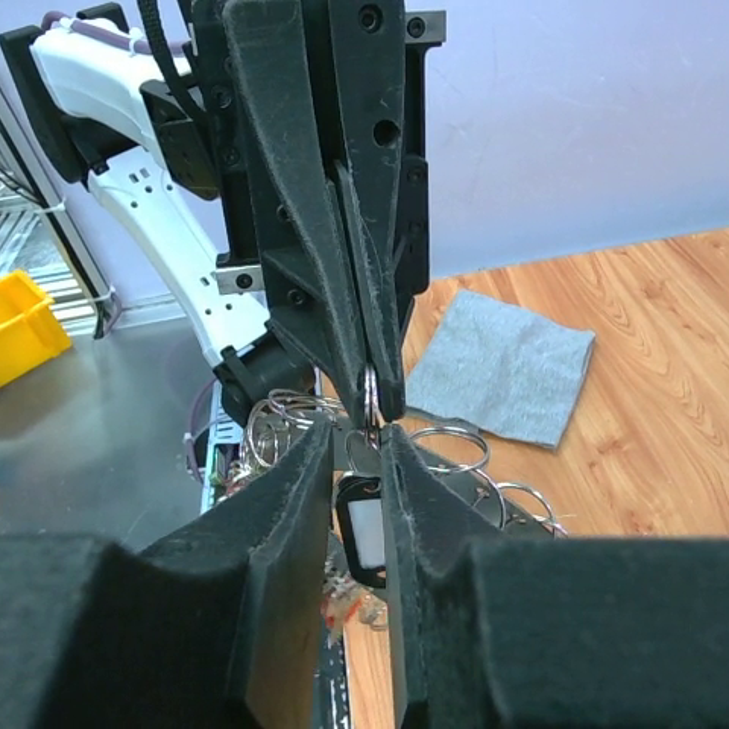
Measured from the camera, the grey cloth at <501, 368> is 25 inches away.
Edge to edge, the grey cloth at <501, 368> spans 7 inches.
